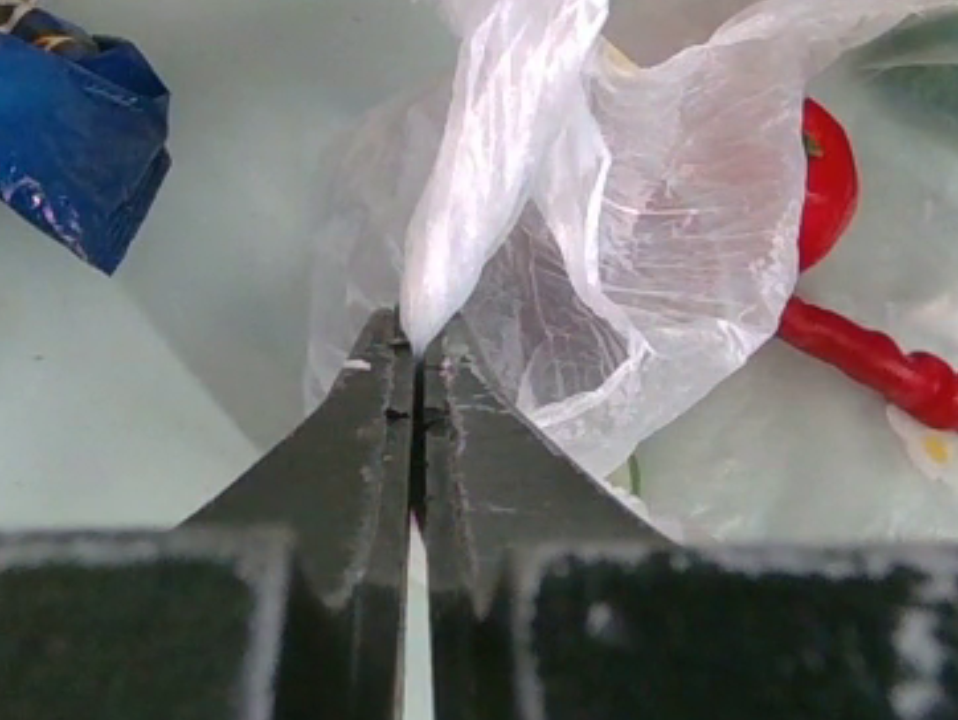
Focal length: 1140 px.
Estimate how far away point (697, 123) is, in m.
0.263
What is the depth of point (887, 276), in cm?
47.6
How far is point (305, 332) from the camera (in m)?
0.435
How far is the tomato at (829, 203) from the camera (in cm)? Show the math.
Actual size: about 5.1 cm
Endpoints: (828, 250), (831, 118)
Size in the image = sqrt((831 - 828)^2 + (250 - 118)^2) = 132 px
Depth = focal length * actual size / size in the image = 1140 * 5.1 / 132 = 44.0 cm
